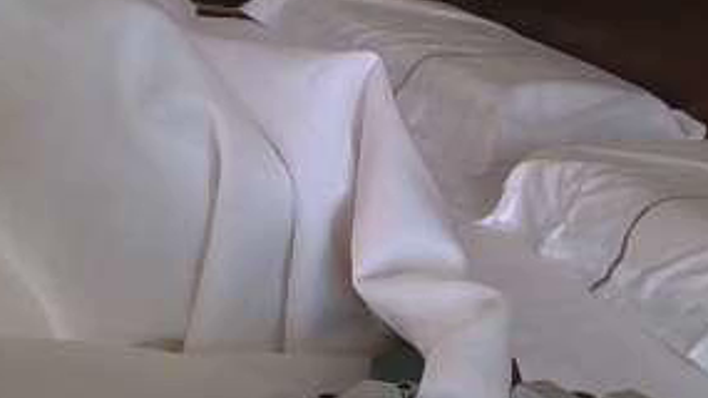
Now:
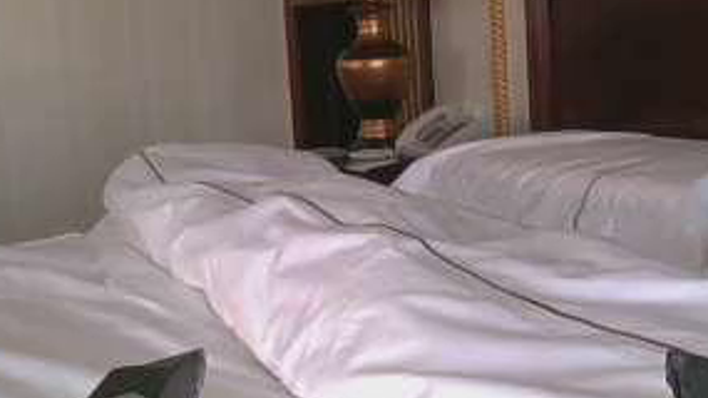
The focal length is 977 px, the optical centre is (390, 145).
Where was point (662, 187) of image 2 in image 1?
[481, 85]
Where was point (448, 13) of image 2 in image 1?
out of view
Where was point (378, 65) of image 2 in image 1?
out of view
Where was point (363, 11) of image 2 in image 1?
out of view
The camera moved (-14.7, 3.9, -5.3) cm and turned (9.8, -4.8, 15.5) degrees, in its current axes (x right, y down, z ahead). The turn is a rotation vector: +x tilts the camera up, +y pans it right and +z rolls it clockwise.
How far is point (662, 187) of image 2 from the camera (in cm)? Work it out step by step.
Match in image 1: (481, 85)
Lens distortion: small
With the camera's turn undone = (481, 85) rotated by (-9.8, 4.8, -15.5) degrees = (567, 217)
Shift in x = 567 - 662 = -95 px
Pixels from centre = 567 - 390 = 177 px
Depth = (focal length * move right - pixels from centre * move ahead) / shift = (977 * (-14.7) - 177 * (-5.3)) / (-95) = (-14361.9 - (-938.1)) / (-95) = -13423.8 / (-95) = 141.3 cm
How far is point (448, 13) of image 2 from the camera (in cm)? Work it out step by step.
Match in image 1: out of view, so can't triangulate
Estimated depth: about 268.0 cm
